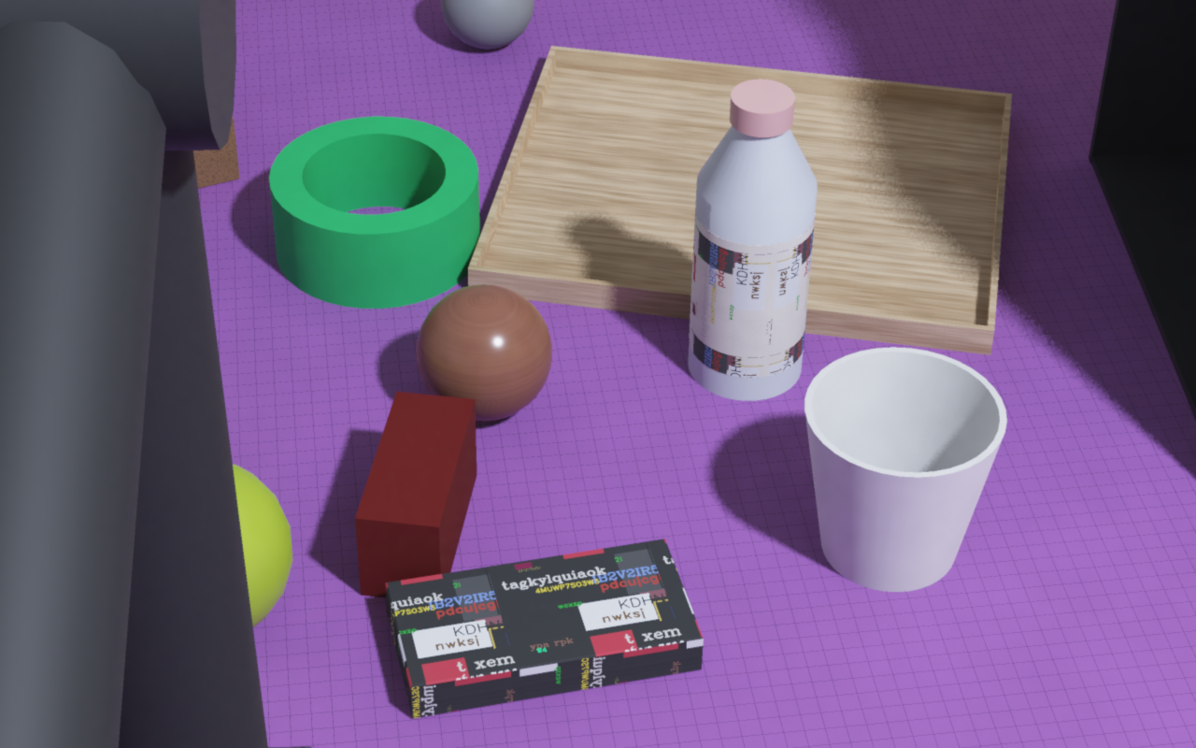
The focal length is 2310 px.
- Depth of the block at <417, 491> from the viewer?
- 3.4 feet
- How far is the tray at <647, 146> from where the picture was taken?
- 4.3 feet
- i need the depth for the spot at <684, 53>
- 4.6 feet
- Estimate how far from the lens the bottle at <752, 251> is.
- 3.6 feet
